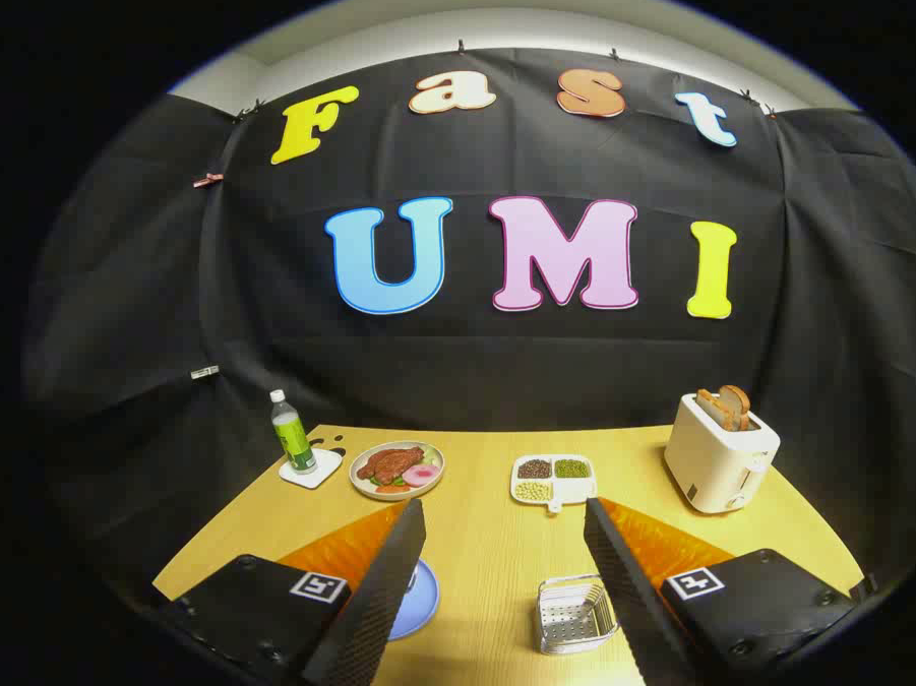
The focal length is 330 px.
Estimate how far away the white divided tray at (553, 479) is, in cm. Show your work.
Physical size ≈ 16.4 cm
Edges: (510, 483), (597, 483)
Size in pixels = 597 − 510 = 87 px
Distance = focal length × physical size ÷ size in pixels = 330 × 16.4 ÷ 87 = 62.2 cm
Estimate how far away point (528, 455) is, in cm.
70.6
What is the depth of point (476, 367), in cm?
84.2
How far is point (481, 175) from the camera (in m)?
0.668
